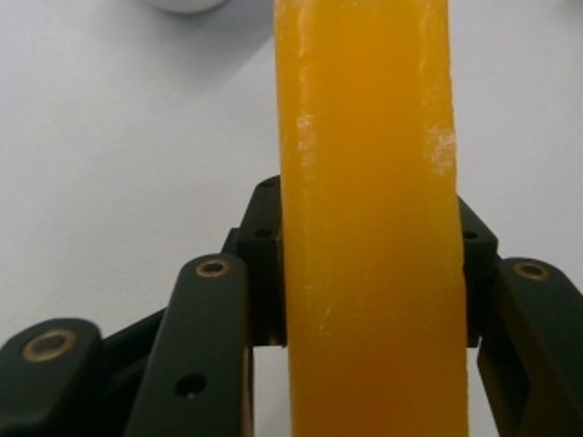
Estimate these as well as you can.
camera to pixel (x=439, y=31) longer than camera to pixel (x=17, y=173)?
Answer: No
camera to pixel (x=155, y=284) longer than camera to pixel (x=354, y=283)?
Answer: Yes
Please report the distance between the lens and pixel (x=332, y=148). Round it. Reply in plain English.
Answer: 7 centimeters.
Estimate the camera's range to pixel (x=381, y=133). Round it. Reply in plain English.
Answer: The camera is 7 centimeters from pixel (x=381, y=133).
